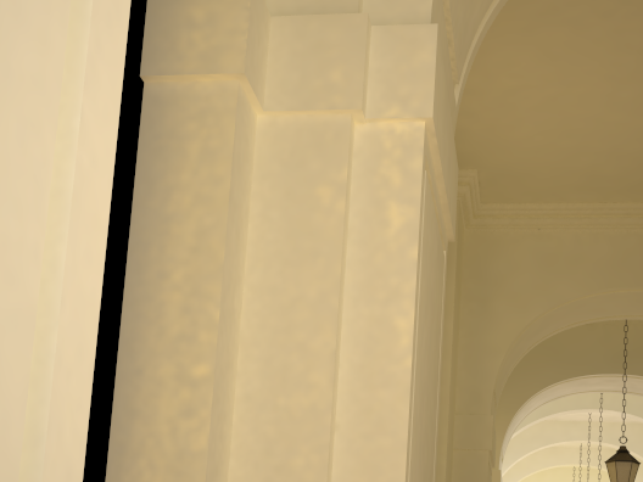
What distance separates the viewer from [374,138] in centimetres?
469

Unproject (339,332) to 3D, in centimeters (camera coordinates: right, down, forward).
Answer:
(7, 37, 437)

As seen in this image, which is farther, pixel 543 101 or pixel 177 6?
pixel 543 101

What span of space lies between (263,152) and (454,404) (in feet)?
27.9

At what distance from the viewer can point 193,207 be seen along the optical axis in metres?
4.29

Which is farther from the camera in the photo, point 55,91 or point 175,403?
point 175,403

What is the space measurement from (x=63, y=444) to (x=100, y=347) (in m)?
2.91

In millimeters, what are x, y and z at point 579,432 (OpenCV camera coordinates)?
(6290, 4612, 25571)

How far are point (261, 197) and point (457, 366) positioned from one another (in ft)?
28.5

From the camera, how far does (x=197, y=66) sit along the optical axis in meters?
4.44

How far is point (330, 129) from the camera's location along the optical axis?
4630 mm

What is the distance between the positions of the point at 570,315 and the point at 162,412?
34.1 feet

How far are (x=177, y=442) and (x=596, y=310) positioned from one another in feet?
34.7

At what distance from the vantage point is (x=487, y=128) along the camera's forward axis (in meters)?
11.5

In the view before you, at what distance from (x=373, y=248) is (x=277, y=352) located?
1.97 ft

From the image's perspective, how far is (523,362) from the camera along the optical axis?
17.3 metres

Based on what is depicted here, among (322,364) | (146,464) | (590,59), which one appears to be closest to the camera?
(146,464)

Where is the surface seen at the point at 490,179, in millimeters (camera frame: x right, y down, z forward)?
(1950, -686, 12685)

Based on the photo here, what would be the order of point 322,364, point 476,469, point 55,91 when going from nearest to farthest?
point 55,91
point 322,364
point 476,469

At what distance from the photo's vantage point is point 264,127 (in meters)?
4.69

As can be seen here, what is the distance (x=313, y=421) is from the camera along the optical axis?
13.8ft

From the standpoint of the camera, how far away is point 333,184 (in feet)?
14.9

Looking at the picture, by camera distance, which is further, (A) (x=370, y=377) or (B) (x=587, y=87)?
(B) (x=587, y=87)
